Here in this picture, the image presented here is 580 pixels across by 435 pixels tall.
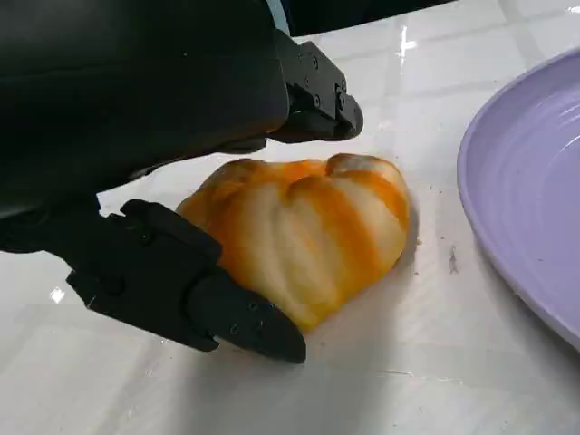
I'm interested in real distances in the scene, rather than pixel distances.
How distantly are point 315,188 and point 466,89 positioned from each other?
0.509ft

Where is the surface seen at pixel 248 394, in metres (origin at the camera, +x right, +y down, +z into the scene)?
(-0.017, 0.064, 0.129)

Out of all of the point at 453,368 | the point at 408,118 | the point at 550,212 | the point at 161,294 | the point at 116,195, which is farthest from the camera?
the point at 116,195

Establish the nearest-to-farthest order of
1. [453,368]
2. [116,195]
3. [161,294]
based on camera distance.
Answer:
[161,294]
[453,368]
[116,195]

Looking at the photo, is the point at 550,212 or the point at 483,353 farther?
the point at 550,212

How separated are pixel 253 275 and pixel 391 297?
0.182 ft

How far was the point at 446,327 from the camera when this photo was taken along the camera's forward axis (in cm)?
12.4

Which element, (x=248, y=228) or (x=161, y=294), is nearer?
(x=161, y=294)

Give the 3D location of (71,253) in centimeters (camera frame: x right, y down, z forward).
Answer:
(-4.8, 0.7, 7.6)

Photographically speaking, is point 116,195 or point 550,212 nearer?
point 550,212

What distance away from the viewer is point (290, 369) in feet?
0.43

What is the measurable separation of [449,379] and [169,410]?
10.1 centimetres

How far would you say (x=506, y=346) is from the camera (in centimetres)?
11.3

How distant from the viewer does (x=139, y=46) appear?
0.06 m

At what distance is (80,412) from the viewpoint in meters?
0.14

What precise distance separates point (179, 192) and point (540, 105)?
21.4cm

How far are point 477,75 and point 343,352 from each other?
20.6 centimetres

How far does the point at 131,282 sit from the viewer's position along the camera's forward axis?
3.34 inches

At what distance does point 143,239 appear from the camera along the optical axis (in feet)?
0.28

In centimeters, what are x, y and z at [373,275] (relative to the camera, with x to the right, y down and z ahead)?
(3.0, 2.1, 13.6)

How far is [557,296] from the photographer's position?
0.371ft

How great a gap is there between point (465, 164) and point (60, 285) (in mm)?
228

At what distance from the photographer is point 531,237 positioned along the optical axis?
0.13 m
